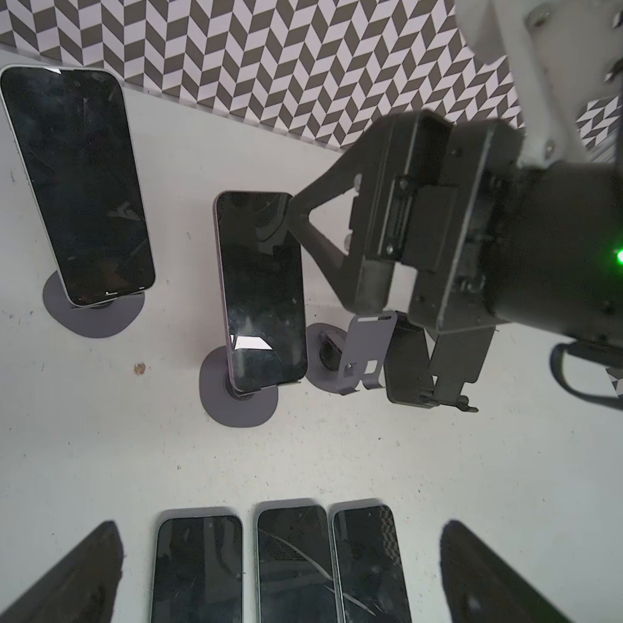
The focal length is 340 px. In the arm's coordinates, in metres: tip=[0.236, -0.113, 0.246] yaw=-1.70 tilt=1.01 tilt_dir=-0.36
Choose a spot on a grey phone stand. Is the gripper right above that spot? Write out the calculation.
Grey phone stand: pixel (344, 353)
Going straight down, the gripper lands at: (168, 543)
Error right in the image: about 0.150 m
Error up in the image: about 0.160 m
Image right, in the arm's axes = (cos(yaw), sin(yaw)) = (cos(-1.70), sin(-1.70)) = (-0.129, -0.992)
Image up, in the arm's axes = (-sin(yaw), cos(yaw)) = (0.992, -0.129)
Move = error right * image right + error up * image up = 0.150 * (-0.129, -0.992) + 0.160 * (0.992, -0.129) = (0.139, -0.169) m
Goal = tip + move = (0.236, -0.113) + (0.139, -0.169) = (0.375, -0.282) m
Distance to move = sqrt(0.139^2 + (-0.169)^2) = 0.219 m
Lined up (within 0.02 m)? 0.219 >= 0.02, so no
